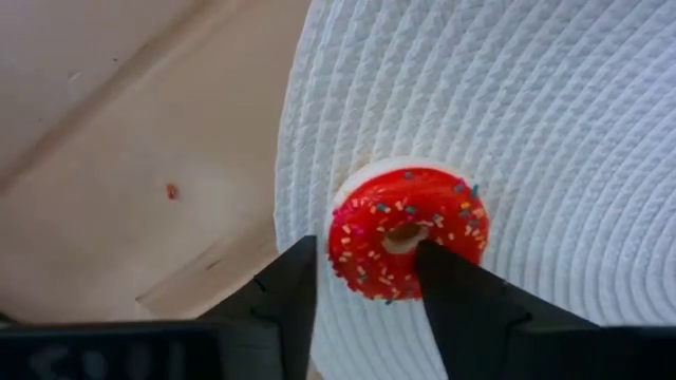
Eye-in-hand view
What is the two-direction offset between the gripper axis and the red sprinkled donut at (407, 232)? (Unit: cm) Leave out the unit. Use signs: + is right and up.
0.9, 1.1
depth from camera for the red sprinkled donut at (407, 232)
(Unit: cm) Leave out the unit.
9.7
